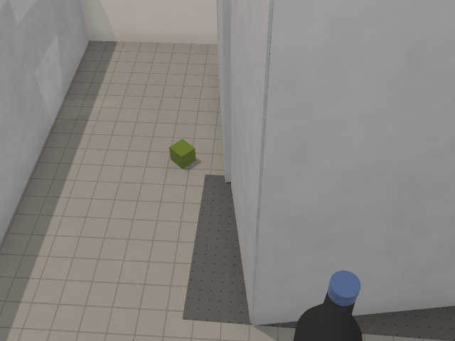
Question: Give me the difference in range between the block seen at 182,153 and the spot at pixel 368,266, the first being farther. (Unit: inches) A rough figure will do.
Answer: 12 inches

Question: How far back from the lens is the spot at pixel 379,290, in inches? A rough figure will do.
Answer: 29 inches

Question: Please tell me the depth of the spot at pixel 298,315 as seen from the camera. (Unit: inches) A rough figure will do.
Answer: 31 inches

Question: Where along the depth axis is the spot at pixel 4,62, counting from the camera, in inches? A rough figure will do.
Answer: 35 inches

Question: Compare the depth of the spot at pixel 412,134 and the spot at pixel 214,151; which is closer to the camera?
Answer: The spot at pixel 412,134

Question: Has the spot at pixel 434,288 got more than 48 inches of space between it and the camera?
Answer: No

